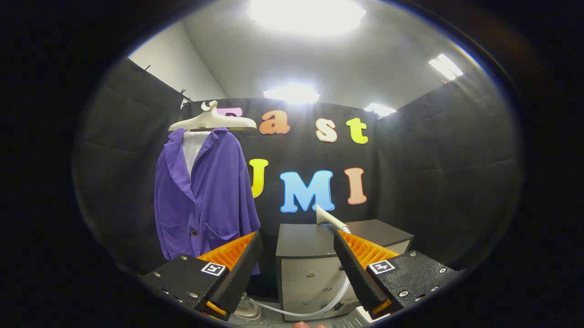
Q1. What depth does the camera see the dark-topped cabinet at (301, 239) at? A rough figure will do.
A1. around 50 centimeters

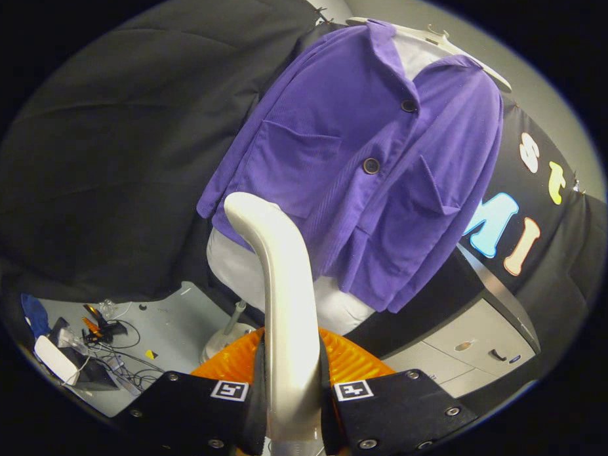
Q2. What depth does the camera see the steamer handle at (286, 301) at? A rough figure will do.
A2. around 11 centimeters

